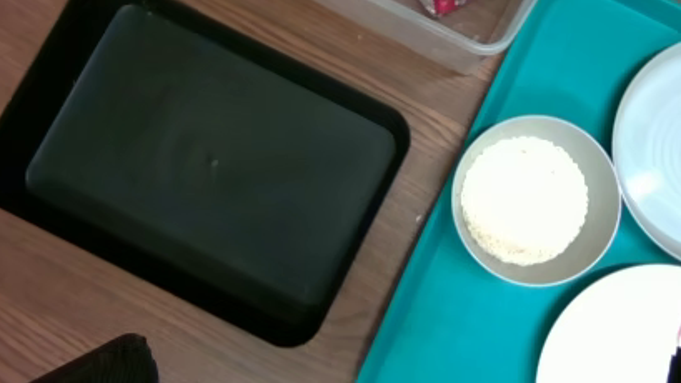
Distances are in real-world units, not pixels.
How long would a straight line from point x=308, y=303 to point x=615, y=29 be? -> Roughly 32.9 cm.
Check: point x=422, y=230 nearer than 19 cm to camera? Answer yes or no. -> No.
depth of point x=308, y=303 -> Roughly 42.2 cm.
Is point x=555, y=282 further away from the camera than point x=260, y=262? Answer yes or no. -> No.
